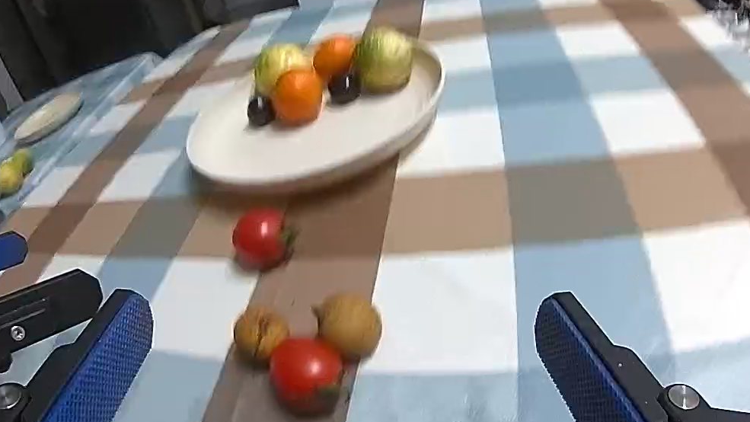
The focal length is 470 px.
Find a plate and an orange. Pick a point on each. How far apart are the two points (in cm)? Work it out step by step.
Plate: at (57, 110), depth ≈ 90.7 cm
Orange: at (298, 90), depth ≈ 33.5 cm
Offset across the image ≈ 61.6 cm
Depth offset = 90.7 - 33.5 = 57.2 cm
Straight-line distance = sqrt(offset across the image^2 + depth offset^2) = sqrt(61.6^2 + 57.2^2) = 84.1 cm
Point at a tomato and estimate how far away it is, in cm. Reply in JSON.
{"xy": [307, 368], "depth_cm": 16.0}
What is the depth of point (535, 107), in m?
0.29
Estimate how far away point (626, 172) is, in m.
0.22
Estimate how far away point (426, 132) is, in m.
0.31
